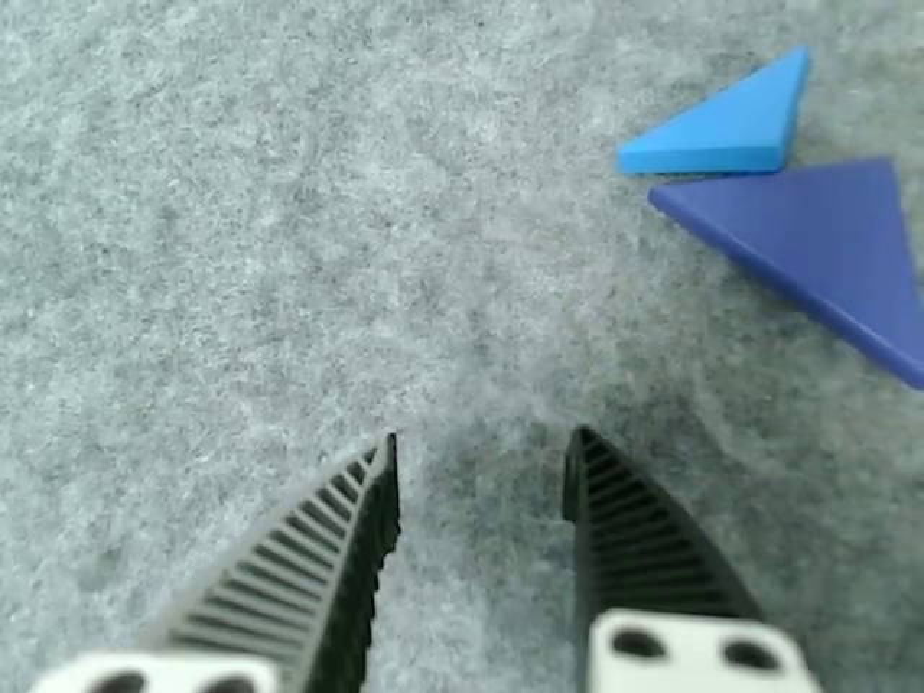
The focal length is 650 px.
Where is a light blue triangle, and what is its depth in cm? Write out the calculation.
Pixel: (729, 121)
Endpoints: (707, 98), (749, 173)
Size in the image = sqrt((749 - 707)^2 + (173 - 98)^2) = 86 px
True size: about 1.8 cm
Distance from the camera = focal length * true size / size in the image = 650 * 1.8 / 86 = 13.6 cm
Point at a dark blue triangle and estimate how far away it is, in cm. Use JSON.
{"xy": [823, 237], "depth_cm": 13.3}
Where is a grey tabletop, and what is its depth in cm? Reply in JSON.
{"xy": [218, 215], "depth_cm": 16.5}
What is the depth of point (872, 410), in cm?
13.9
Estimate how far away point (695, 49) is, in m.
0.152
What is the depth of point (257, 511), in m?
0.157
